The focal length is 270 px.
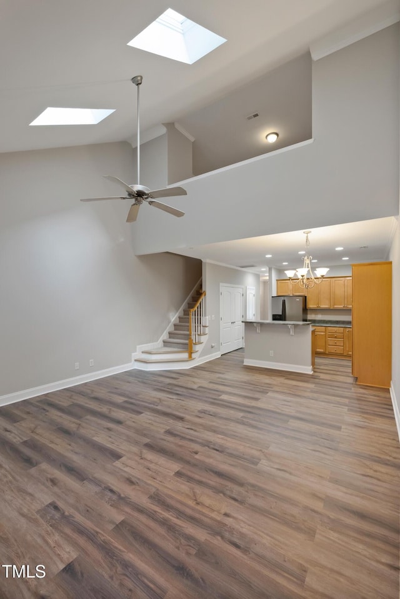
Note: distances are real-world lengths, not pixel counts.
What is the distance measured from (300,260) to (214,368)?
143 inches

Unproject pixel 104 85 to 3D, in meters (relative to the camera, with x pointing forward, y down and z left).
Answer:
(3.32, -2.60, 1.16)

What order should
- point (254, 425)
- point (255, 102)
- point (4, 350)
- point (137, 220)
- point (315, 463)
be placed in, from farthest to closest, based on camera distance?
point (137, 220)
point (255, 102)
point (4, 350)
point (254, 425)
point (315, 463)

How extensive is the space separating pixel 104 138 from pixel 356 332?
19.7 feet

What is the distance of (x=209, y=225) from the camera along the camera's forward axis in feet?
16.0

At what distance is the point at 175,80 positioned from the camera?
149 inches

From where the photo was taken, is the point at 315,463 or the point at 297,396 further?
the point at 297,396

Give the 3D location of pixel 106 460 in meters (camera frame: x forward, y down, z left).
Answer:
(2.69, 1.58, 0.92)

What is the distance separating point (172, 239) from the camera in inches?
215

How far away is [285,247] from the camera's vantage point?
5.37 metres

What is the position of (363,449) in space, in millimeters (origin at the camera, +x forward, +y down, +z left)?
(2877, 1577, -1718)

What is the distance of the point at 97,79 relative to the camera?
315 centimetres

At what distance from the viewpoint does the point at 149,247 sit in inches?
235

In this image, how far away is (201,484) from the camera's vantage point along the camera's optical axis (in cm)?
232

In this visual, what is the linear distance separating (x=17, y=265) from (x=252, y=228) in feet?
12.4

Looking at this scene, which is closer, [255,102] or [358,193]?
[358,193]

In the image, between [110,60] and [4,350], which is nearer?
[110,60]

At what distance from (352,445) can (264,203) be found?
338 cm

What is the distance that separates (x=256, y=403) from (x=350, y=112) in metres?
4.16

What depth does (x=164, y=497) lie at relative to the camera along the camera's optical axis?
2.17m

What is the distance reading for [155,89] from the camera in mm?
3826

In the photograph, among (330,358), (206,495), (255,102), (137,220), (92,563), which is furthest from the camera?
(330,358)

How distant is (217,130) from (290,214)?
3088 mm
